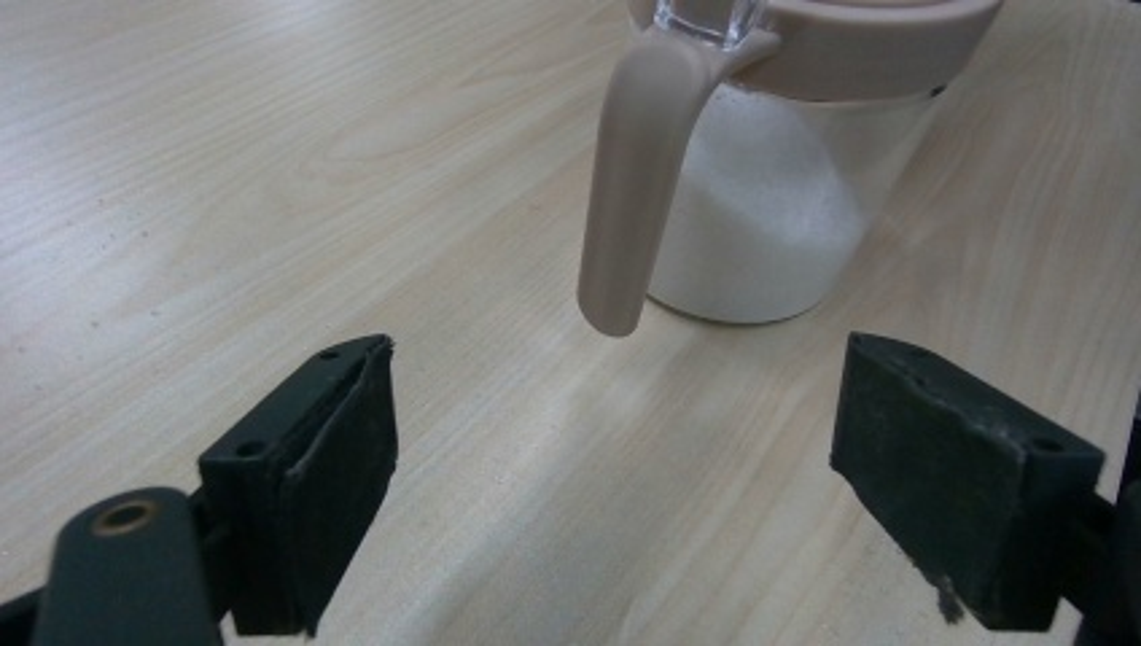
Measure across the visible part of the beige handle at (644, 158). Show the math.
Physical size ≈ 6.0 cm
Edges: (578, 289), (703, 44)
Apparent size = √((703 - 578)² + (289 - 44)²) = 275 px
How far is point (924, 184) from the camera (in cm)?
23.0
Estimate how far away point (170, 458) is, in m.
0.145
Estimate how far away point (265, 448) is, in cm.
6.3
